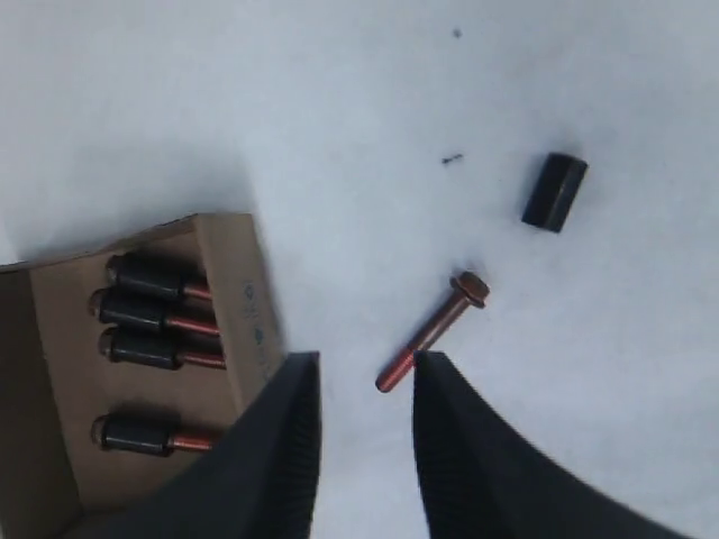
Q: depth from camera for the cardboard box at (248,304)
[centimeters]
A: Around 27.0 centimeters.
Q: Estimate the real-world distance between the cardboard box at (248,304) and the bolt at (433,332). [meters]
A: About 0.091 meters apart.
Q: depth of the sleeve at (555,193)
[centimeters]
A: The sleeve at (555,193) sits about 25.3 centimeters away.
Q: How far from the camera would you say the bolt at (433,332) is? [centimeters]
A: Around 26.9 centimeters.
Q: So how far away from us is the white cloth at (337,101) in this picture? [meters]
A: It's roughly 0.295 meters from the lens.
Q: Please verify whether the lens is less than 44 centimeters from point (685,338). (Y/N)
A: Y
